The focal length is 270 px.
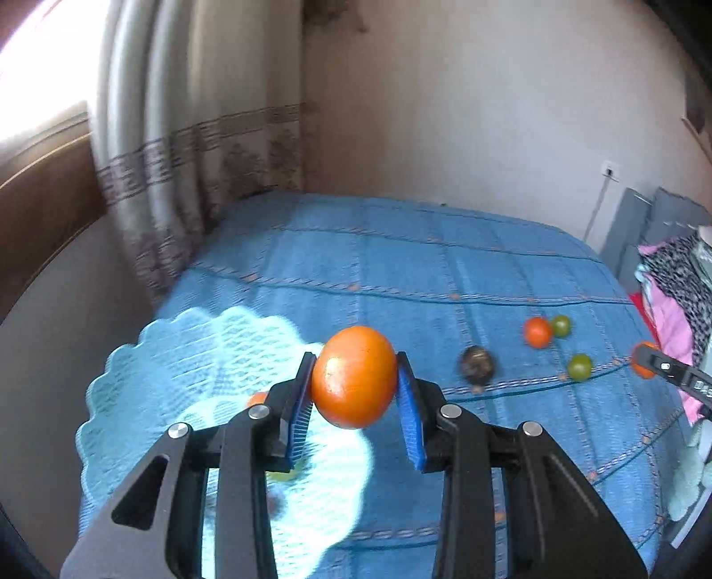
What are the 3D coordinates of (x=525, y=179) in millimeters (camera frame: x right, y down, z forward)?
(801, -527, 1015)

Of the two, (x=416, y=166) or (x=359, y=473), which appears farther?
(x=416, y=166)

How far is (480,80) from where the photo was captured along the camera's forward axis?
773 millimetres

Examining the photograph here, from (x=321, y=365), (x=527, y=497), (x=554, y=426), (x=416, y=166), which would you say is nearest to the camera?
(x=527, y=497)

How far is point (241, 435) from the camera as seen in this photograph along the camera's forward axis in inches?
2.45

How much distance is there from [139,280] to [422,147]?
3.569 feet

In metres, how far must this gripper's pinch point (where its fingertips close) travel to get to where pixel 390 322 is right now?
0.166

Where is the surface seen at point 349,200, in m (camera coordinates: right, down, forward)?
(-0.007, -0.180, 0.519)

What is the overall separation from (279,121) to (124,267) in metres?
0.530

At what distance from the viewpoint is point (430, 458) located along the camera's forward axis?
2.38 inches

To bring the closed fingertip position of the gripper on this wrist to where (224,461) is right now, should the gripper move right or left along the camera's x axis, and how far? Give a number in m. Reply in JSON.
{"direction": "left", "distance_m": 0.031}

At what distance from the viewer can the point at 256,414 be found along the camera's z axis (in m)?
0.072

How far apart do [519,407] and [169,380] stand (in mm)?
326

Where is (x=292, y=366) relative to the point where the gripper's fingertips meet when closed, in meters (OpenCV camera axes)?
(-0.049, 0.024, 0.079)

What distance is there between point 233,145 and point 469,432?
1.909 ft

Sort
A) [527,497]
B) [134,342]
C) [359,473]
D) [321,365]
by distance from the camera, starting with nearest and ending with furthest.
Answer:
[527,497] → [321,365] → [359,473] → [134,342]

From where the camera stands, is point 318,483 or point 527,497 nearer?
point 527,497

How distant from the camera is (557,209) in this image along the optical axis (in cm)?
107.4

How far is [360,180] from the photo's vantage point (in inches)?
43.87

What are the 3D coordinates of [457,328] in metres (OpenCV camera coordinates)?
(0.118, 0.040, 0.294)

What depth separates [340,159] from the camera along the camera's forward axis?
1056mm

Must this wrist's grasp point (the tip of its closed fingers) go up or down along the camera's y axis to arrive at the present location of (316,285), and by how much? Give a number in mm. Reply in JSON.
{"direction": "up", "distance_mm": 43}

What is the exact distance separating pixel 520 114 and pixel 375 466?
1.315 meters

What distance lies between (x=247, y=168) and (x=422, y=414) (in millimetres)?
588

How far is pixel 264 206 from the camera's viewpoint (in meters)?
0.466

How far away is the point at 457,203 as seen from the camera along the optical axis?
1.144 meters

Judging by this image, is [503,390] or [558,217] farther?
[558,217]
